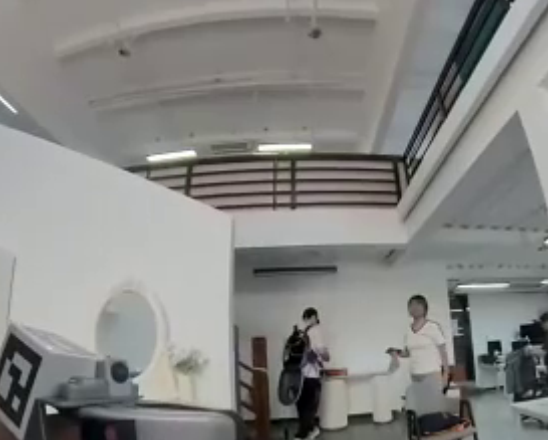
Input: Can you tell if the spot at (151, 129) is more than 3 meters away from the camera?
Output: yep
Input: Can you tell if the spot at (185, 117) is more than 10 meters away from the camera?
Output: nope
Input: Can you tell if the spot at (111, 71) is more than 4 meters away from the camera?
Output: yep
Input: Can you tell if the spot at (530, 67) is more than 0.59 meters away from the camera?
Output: yep
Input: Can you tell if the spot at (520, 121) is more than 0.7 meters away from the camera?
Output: yep
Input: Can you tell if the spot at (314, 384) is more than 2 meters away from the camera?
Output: yep
